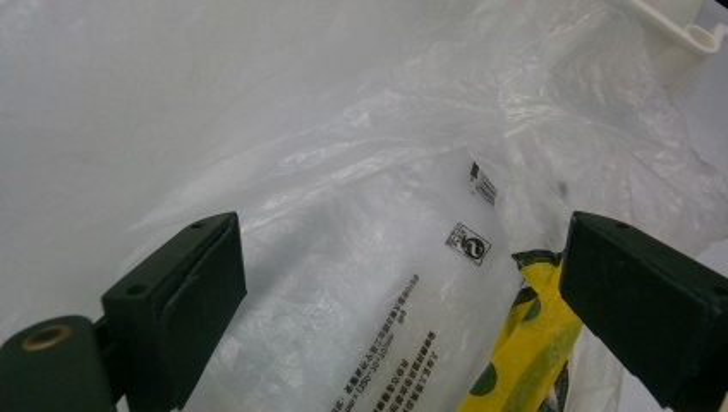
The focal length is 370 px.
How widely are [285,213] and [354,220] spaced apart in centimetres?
3.5

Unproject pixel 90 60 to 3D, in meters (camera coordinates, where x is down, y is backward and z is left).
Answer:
(-0.075, -0.190, 0.141)

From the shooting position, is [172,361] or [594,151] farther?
[594,151]

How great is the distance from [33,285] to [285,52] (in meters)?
0.169

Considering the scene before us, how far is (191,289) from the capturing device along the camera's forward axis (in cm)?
7.2

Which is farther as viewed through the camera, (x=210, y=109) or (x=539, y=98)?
(x=539, y=98)

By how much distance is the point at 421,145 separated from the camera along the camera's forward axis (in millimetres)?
216

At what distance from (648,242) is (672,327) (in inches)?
0.70

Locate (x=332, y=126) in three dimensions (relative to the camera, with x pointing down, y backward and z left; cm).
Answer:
(-4.5, -21.1, 1.8)

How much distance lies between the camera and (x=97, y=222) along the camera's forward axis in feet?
0.528

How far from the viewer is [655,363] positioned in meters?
0.068

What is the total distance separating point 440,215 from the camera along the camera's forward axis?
0.199 metres

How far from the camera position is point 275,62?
0.720ft

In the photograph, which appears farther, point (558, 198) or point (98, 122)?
point (558, 198)

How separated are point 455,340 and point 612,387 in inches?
3.24

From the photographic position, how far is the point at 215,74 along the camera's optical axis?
0.206m

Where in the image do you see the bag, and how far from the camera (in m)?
[344, 172], 0.200 m

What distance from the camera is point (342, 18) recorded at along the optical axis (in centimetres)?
24.8
